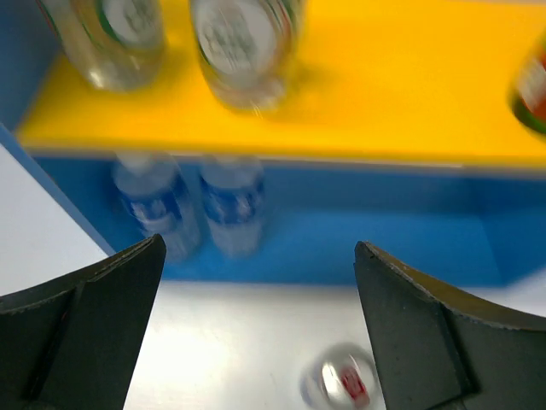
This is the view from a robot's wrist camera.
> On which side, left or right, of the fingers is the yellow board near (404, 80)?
Right
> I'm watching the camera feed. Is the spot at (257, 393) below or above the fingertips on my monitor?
Below
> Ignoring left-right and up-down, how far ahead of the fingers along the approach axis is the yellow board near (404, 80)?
15.3 cm
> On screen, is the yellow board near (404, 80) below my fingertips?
No
